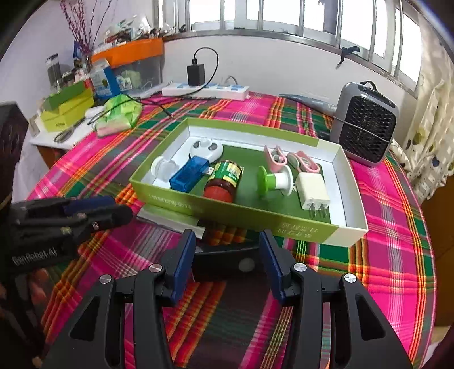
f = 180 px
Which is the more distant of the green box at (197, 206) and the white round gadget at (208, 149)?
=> the white round gadget
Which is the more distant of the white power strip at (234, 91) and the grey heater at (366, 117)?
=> the white power strip
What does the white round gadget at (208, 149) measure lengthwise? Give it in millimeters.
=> approximately 43 millimeters
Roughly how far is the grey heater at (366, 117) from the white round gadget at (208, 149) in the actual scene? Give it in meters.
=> approximately 0.249 meters
